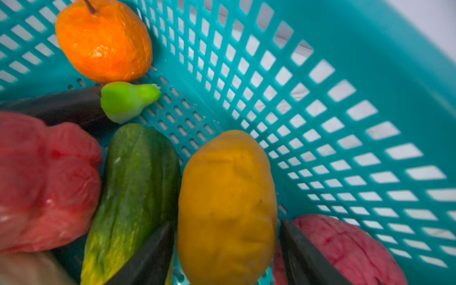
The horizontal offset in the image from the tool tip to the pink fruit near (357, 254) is 0.069 m to the right.
